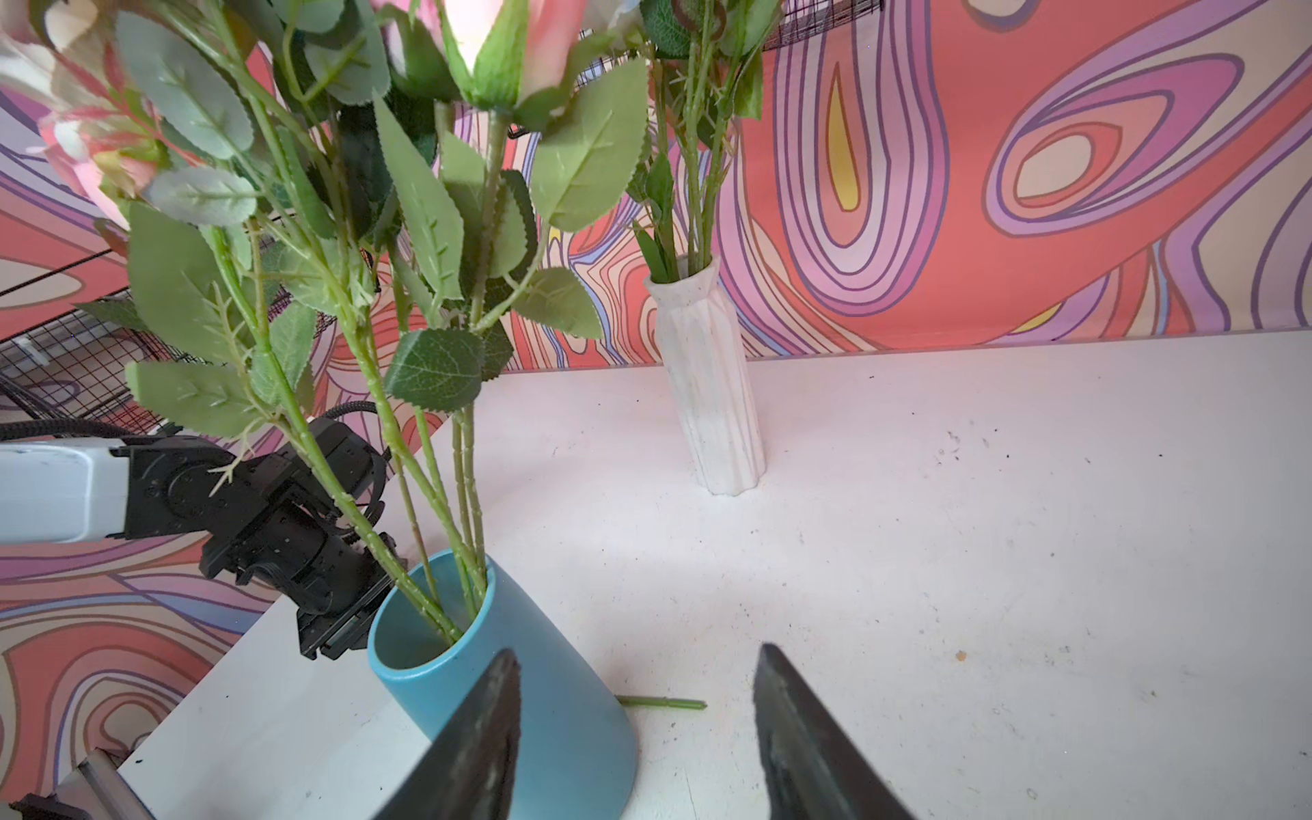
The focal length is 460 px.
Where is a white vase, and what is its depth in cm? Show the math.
Position in the image: (699, 337)
Edge pixels: (673, 392), (745, 370)
Apparent size = √((745 - 673)² + (392 - 370)²) = 75 px
True size ≈ 7.4 cm
Distance = focal length · true size / apparent size = 460 · 7.4 / 75 = 45.4 cm
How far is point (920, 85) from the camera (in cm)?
49.3
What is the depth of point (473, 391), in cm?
18.6
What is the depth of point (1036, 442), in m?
0.450
